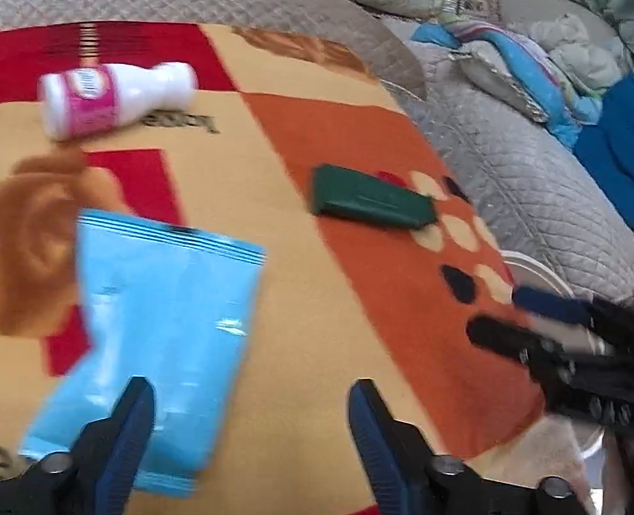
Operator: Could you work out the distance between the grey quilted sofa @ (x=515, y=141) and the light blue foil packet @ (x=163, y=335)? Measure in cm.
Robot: 100.1 cm
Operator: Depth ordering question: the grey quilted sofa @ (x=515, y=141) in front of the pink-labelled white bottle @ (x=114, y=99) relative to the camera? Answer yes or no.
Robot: No
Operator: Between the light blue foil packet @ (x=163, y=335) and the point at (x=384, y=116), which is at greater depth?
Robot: The point at (x=384, y=116)
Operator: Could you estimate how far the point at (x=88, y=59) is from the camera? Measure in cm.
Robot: 30.7 cm
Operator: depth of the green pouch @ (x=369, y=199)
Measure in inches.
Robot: 10.7 in
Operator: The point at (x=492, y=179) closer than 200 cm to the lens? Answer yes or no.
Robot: Yes
